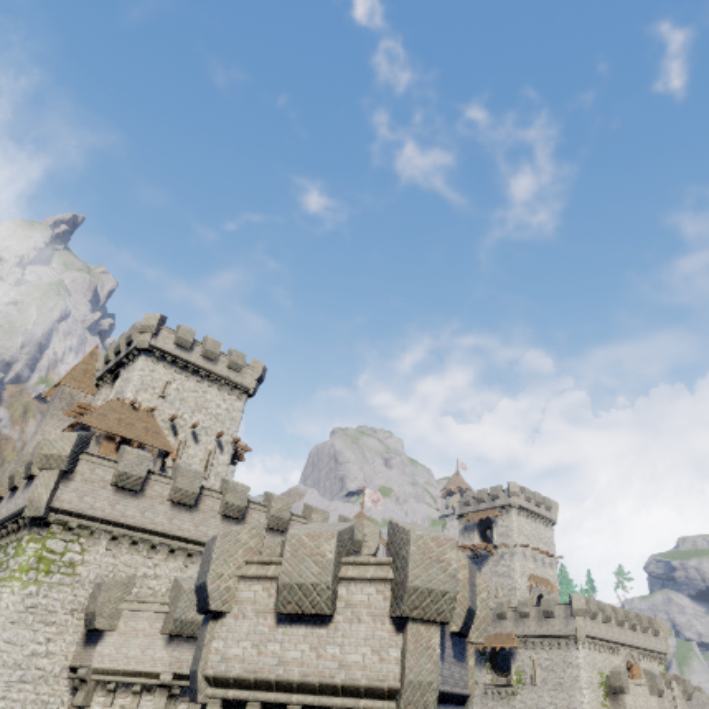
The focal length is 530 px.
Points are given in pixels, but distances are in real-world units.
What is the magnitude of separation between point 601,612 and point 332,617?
55421 mm

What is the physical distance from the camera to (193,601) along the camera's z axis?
2448 centimetres

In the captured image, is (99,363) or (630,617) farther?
(630,617)

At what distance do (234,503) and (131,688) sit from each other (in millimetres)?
9726

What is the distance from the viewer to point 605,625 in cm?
5612

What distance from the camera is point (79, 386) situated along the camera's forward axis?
5371 centimetres

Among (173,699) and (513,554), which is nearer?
(173,699)

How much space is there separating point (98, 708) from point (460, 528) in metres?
60.5

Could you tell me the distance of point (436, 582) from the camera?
1251cm

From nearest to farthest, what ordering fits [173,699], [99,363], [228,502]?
[173,699]
[228,502]
[99,363]

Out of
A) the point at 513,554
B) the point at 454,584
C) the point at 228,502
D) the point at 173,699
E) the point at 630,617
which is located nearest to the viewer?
the point at 454,584

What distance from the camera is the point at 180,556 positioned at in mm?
29742

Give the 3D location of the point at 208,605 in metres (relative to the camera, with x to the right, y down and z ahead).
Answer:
(-3.45, 6.12, 13.82)

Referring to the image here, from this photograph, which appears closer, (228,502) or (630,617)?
(228,502)

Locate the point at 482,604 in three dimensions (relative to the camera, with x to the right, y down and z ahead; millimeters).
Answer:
(4121, 7867, 16884)

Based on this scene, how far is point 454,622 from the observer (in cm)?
1409

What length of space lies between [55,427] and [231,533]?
43790mm

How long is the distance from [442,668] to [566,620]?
50.2 meters

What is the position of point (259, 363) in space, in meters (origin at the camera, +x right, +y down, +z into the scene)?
(-8.63, 0.82, 51.20)

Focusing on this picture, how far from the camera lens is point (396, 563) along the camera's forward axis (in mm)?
12980

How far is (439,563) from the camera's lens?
12766mm

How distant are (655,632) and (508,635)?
19.4 meters

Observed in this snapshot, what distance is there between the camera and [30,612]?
2510 centimetres
